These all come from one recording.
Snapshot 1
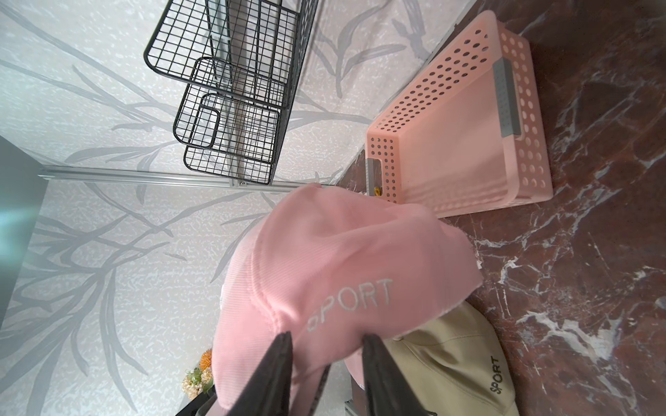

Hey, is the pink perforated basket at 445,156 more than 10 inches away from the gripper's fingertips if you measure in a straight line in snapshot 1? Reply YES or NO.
YES

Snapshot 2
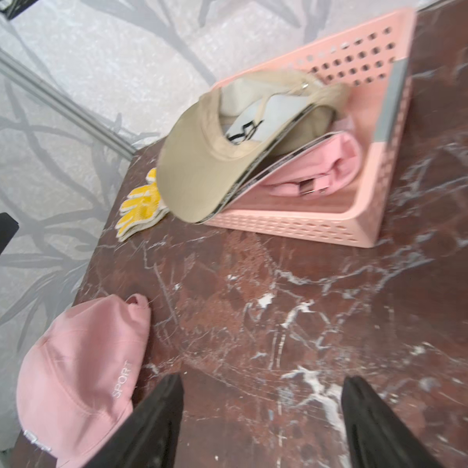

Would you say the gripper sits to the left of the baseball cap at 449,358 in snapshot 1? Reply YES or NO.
YES

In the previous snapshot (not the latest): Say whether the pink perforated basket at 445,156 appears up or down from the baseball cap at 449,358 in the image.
Up

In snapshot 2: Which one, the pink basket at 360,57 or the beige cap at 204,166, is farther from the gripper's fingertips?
The pink basket

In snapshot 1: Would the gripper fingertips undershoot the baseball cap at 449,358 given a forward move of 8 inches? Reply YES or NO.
NO

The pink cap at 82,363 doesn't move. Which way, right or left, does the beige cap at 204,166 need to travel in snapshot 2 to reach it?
Left

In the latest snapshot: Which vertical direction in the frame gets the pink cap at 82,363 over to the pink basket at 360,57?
Up

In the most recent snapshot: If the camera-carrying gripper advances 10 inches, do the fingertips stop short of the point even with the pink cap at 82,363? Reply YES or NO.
NO

